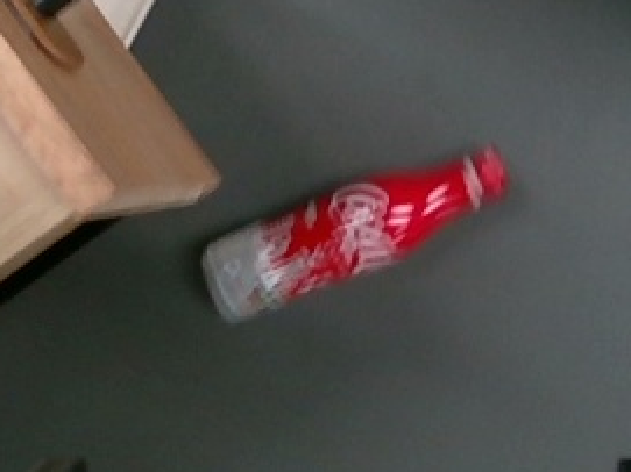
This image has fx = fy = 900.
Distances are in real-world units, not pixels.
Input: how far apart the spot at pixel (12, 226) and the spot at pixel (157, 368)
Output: ~13.5 inches
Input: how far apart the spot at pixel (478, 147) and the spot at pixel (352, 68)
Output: ~3.7 inches
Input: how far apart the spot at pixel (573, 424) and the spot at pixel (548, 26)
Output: ~10.0 inches
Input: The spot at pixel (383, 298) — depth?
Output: ~22.8 inches
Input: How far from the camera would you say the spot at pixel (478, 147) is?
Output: ~22.1 inches
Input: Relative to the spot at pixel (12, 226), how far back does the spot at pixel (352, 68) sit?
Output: ~11.7 inches
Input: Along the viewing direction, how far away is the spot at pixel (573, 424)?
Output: ~22.5 inches
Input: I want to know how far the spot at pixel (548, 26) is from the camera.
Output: ~21.5 inches
